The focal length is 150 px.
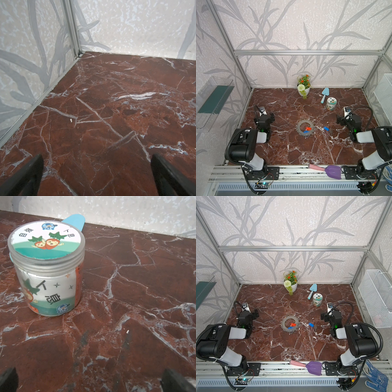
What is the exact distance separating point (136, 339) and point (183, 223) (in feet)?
1.195

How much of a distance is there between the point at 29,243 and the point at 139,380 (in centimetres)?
18.0

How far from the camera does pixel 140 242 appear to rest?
13.83 inches

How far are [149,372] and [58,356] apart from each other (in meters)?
0.104

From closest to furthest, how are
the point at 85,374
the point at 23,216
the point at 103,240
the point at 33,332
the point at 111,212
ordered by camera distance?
1. the point at 85,374
2. the point at 33,332
3. the point at 103,240
4. the point at 23,216
5. the point at 111,212

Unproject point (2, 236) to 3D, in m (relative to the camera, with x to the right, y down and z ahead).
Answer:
(-0.206, -0.117, 0.303)

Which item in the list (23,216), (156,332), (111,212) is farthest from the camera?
(111,212)

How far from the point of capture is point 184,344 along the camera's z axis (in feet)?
0.658

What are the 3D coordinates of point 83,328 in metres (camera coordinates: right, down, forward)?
(-0.019, 0.043, 0.194)

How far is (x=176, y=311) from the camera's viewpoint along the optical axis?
0.234 metres

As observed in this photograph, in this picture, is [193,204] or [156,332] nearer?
[156,332]

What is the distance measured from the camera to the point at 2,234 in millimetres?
307

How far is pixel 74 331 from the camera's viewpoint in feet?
0.625

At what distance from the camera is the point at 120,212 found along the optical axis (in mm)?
403

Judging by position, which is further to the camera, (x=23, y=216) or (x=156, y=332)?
(x=23, y=216)

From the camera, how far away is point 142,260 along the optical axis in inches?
12.04

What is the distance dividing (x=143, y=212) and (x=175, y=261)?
16.6 centimetres

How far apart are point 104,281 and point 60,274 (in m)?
0.114

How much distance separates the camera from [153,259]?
31.3 cm

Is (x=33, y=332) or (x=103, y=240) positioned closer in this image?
(x=33, y=332)

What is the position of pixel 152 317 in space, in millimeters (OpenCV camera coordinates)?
(78, 31, 221)

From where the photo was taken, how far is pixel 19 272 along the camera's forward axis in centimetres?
15.5

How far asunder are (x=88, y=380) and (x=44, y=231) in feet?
0.535
